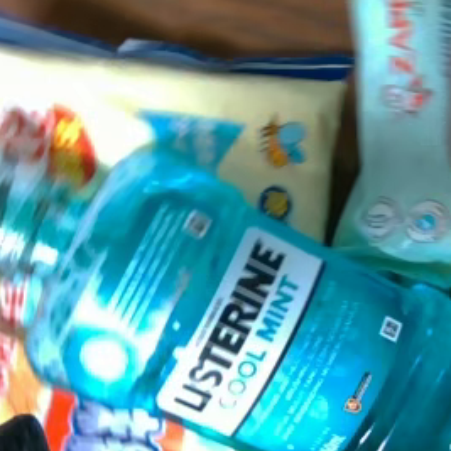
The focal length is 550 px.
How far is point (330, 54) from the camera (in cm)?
20.3
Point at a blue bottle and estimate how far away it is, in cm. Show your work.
Position in the image: (210, 321)
Opposite edges: (143, 405), (244, 203)
Span in pixels = √((244 − 143)² + (405 − 203)²) = 226 px
Real span ≈ 5.9 cm
Distance = focal length × real span / span in pixels = 550 × 5.9 / 226 = 14.4 cm
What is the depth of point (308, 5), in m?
0.204
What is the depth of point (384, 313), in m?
0.154
